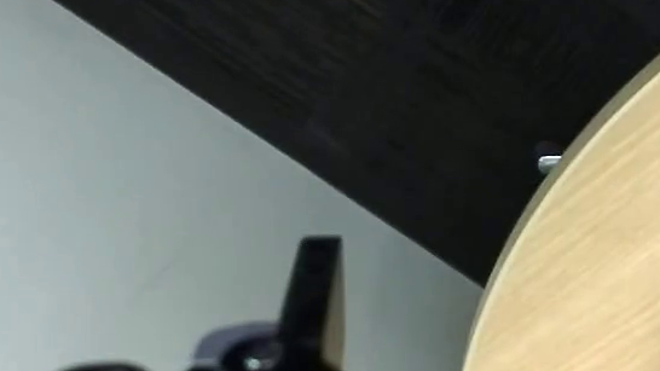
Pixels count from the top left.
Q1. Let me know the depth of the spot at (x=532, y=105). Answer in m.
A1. 1.234

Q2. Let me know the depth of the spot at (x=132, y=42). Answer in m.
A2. 1.254

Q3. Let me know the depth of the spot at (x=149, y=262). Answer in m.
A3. 0.883

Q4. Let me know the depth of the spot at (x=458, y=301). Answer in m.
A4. 1.175

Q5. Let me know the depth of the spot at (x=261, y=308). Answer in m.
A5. 0.923

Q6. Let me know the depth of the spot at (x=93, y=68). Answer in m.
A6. 1.133

